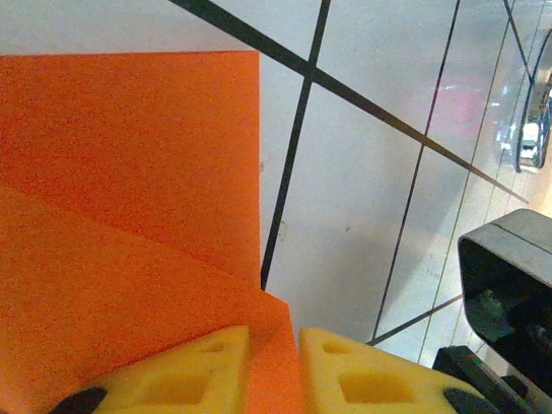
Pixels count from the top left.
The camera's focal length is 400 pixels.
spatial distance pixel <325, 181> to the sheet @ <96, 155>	7.8 cm
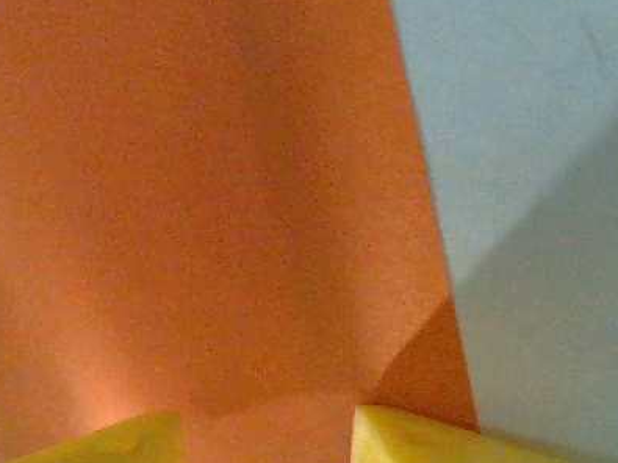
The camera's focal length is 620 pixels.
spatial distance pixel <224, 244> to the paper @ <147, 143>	2.0 cm
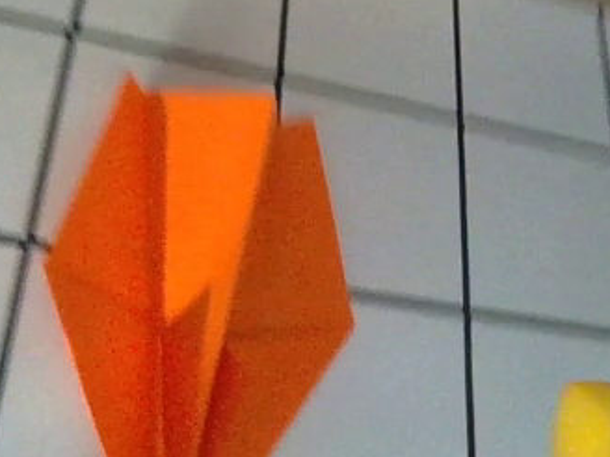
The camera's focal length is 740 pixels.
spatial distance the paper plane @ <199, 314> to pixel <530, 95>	23.3 cm
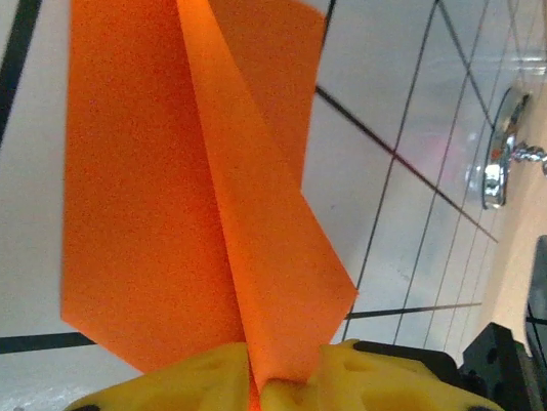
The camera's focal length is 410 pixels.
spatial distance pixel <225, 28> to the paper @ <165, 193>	5.3 cm
